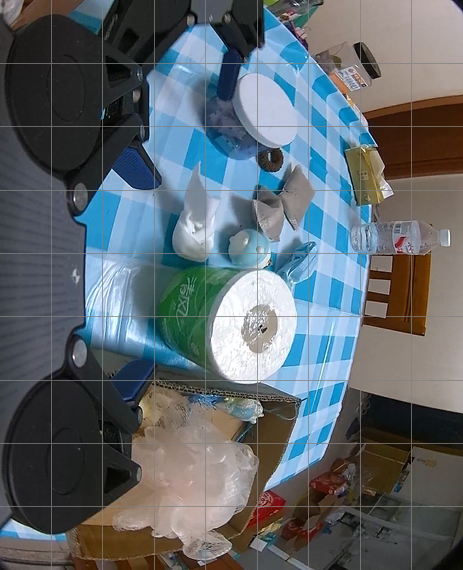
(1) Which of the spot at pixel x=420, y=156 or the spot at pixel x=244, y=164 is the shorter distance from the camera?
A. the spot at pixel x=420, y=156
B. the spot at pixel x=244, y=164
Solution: B
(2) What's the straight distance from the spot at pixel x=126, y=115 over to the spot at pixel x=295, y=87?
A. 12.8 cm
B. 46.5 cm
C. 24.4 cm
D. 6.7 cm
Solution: B
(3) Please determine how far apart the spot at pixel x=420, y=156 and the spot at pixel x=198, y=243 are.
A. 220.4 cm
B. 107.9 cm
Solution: A
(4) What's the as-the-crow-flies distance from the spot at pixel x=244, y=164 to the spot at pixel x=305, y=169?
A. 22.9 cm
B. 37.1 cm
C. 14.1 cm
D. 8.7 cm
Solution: C
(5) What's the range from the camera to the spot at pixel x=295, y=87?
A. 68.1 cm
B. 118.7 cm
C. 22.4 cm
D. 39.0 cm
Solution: D
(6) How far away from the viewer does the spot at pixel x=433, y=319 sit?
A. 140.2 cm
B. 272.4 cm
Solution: A
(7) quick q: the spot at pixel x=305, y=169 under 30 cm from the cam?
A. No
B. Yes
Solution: A
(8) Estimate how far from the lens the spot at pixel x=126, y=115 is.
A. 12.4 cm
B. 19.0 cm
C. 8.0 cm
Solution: C
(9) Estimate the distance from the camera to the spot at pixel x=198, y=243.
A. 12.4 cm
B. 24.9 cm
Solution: B
